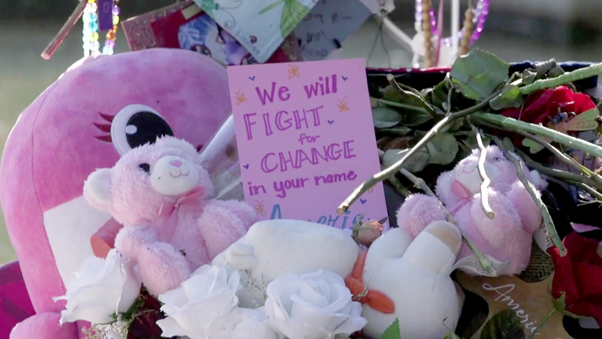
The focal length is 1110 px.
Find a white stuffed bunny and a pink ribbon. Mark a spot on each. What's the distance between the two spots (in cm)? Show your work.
White stuffed bunny: at (378, 270), depth ≈ 108.4 cm
Pink ribbon: at (175, 207), depth ≈ 116.9 cm
Offset across the image ≈ 21.7 cm
Depth offset = 116.9 - 108.4 = 8.5 cm
Total distance = sqrt(offset across the image^2 + depth offset^2) = sqrt(21.7^2 + 8.5^2) = 23.3 cm
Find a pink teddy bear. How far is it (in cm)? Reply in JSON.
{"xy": [167, 211], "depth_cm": 116.0}
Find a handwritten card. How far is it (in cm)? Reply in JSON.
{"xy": [306, 140], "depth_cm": 127.2}
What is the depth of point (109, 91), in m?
1.336
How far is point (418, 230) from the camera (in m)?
1.102
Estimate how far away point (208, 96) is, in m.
1.385
